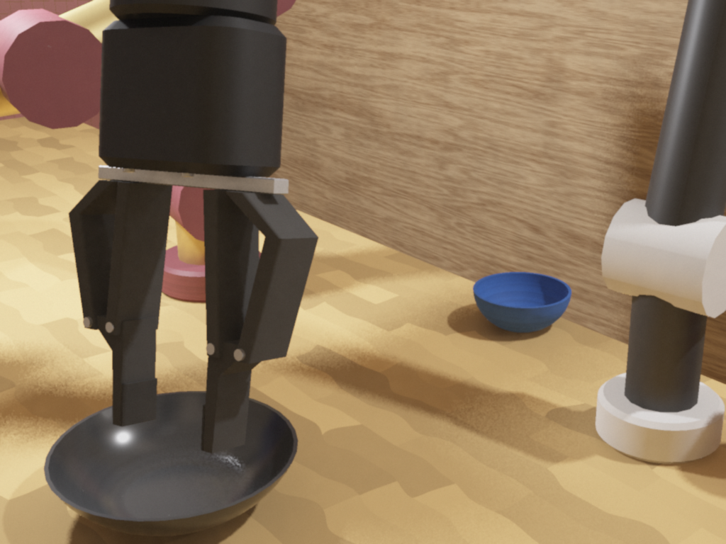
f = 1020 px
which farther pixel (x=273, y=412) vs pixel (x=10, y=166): pixel (x=10, y=166)
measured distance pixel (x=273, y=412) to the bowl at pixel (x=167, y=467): 0.090m
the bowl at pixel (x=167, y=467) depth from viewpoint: 0.779m
